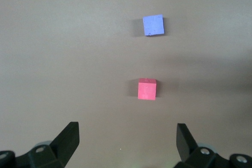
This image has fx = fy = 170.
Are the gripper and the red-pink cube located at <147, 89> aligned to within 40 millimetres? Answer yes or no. no
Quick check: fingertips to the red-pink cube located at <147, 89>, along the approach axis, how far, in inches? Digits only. 15.7
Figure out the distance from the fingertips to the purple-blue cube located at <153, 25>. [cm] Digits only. 41.5
